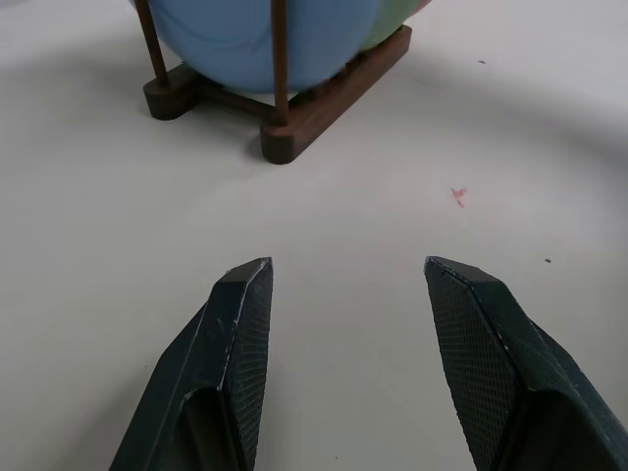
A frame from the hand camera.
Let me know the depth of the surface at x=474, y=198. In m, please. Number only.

0.216

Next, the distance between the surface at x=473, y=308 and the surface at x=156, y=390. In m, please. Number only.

0.057

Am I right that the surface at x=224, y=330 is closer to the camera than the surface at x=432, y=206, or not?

yes

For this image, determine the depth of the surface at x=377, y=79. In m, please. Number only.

0.308

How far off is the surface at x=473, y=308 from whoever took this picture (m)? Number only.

0.073

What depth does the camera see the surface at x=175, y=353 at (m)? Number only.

0.065

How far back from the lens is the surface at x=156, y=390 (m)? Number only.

0.060

